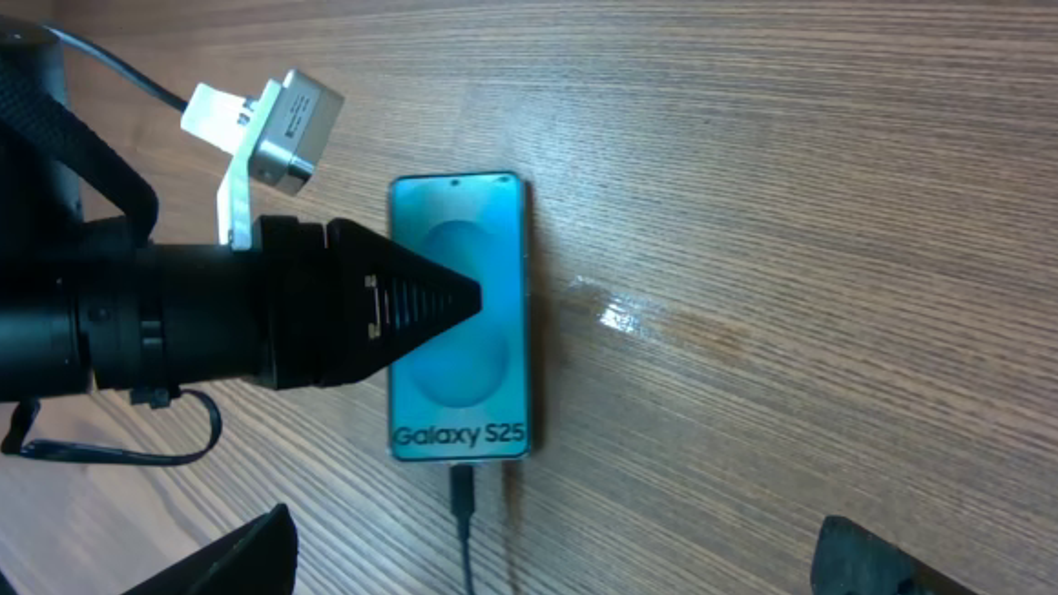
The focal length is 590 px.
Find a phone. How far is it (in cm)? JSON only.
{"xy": [460, 395], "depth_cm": 28.0}
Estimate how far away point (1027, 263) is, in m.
0.203
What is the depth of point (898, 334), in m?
0.220
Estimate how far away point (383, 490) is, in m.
0.334
